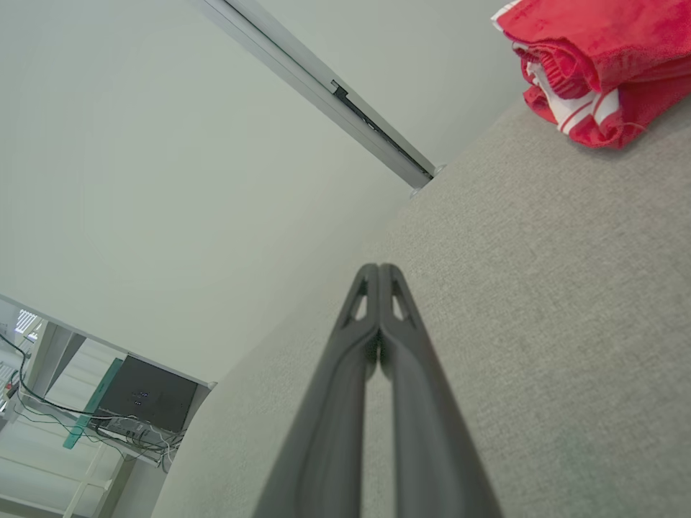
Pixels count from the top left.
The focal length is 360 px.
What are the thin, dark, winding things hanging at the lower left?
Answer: Cables
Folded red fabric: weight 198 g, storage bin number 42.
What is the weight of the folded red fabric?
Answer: The folded red fabric weighs 198 g.
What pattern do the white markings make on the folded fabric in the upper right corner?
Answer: Stripes
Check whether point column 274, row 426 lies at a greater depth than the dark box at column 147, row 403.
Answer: No.
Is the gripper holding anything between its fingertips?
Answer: No, the gripper's fingertips are closed with nothing between them.
